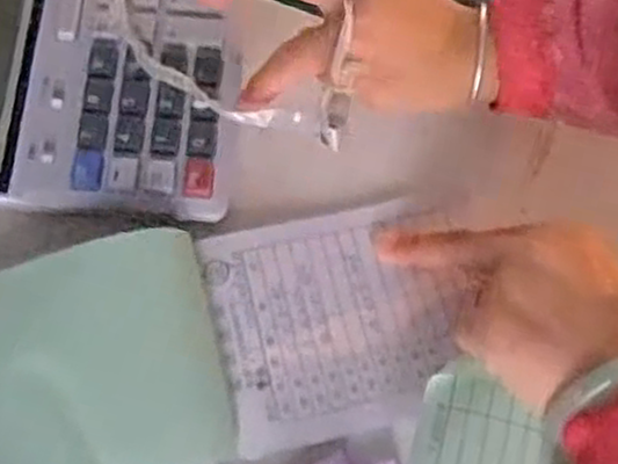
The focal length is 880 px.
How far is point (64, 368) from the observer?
0.390 metres

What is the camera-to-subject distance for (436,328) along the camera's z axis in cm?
42.7

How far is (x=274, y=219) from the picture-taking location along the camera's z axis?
437mm

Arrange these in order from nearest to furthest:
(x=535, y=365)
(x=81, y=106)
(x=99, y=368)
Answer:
(x=535, y=365), (x=99, y=368), (x=81, y=106)

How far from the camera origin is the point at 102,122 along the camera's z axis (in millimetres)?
431

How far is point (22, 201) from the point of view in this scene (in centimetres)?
42.6

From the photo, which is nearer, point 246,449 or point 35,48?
point 246,449

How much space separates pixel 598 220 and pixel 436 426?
158mm

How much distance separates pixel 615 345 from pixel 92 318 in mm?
222

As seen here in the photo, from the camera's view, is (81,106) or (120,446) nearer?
(120,446)

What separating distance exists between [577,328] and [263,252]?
0.505ft

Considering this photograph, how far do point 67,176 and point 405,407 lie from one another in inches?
7.63

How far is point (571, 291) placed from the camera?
362 mm

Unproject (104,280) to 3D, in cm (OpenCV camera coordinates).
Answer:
(-9.3, 2.2, 40.5)

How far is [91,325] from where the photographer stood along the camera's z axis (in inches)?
15.66

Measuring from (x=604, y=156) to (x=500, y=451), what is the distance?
0.179m

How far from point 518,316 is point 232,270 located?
14.0 centimetres

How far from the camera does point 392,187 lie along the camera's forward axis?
17.47 inches

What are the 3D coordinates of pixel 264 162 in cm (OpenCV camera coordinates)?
(-2.2, -3.4, 43.7)

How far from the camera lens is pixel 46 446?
380 millimetres

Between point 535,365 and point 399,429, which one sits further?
point 399,429

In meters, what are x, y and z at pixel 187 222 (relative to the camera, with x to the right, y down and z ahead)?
(-0.060, -0.005, 0.431)

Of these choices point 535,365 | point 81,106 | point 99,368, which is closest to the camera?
point 535,365
